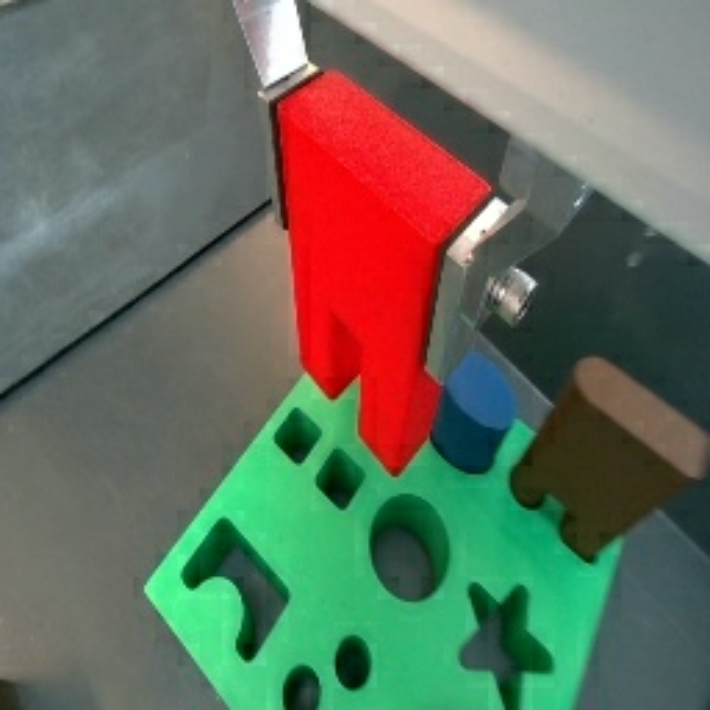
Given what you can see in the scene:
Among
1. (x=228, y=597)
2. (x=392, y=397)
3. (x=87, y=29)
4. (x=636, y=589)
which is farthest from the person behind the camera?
(x=87, y=29)

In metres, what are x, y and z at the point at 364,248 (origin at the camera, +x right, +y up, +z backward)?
(0.005, 0.023, -0.126)

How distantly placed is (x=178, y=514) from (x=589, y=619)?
289mm

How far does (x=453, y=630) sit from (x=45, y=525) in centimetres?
30.1

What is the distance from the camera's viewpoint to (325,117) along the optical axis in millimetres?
125

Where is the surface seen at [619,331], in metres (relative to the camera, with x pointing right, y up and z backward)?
(0.207, 0.013, -0.325)

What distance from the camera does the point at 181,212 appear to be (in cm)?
43.4

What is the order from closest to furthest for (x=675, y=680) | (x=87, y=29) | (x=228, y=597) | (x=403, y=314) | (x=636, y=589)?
(x=403, y=314) < (x=228, y=597) < (x=675, y=680) < (x=636, y=589) < (x=87, y=29)

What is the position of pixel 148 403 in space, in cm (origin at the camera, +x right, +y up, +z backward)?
(-17.2, -3.2, -37.3)

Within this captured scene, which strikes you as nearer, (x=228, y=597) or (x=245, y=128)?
(x=228, y=597)

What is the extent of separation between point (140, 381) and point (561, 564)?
349 mm

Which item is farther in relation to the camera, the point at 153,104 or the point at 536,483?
the point at 153,104

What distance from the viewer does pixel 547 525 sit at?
0.29 metres

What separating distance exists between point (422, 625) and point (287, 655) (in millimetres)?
82

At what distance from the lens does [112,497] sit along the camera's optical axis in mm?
337

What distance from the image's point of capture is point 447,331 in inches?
4.67

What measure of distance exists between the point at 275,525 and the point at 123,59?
361 millimetres

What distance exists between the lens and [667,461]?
0.666 feet

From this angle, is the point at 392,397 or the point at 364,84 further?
the point at 364,84

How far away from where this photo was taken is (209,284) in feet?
1.42

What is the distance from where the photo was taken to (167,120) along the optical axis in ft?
1.40

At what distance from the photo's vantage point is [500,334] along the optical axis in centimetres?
40.3

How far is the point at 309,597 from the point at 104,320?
28.0 centimetres
